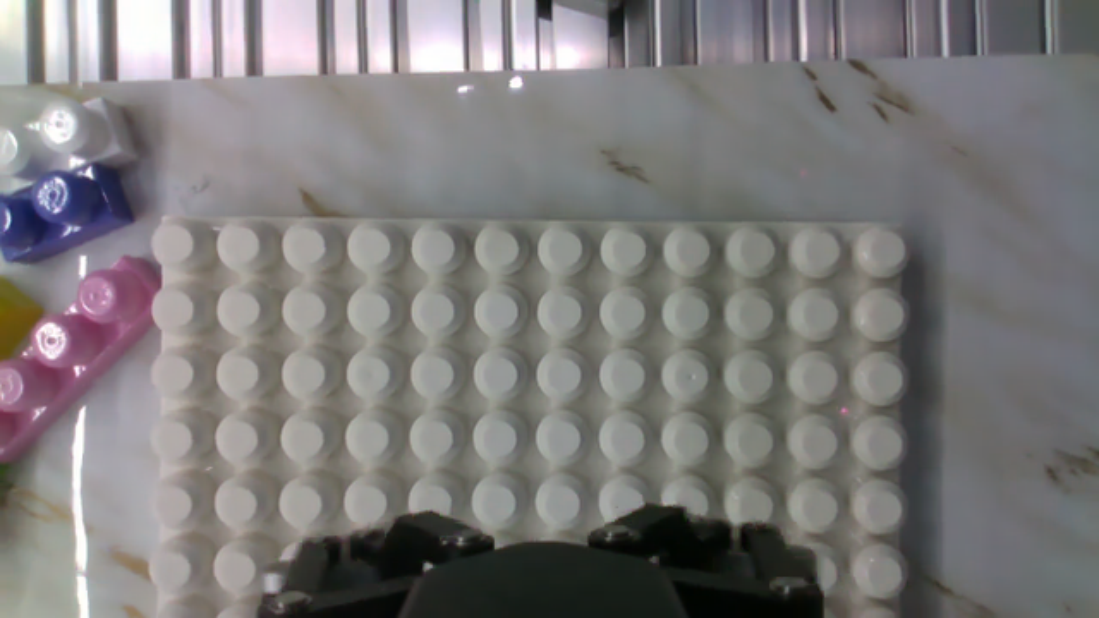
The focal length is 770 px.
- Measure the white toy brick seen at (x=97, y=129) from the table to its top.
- The white toy brick seen at (x=97, y=129) stands 0.039 metres high.
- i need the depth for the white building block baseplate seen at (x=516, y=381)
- Seen from the camera, the white building block baseplate seen at (x=516, y=381) lies at a depth of 0.389 metres.
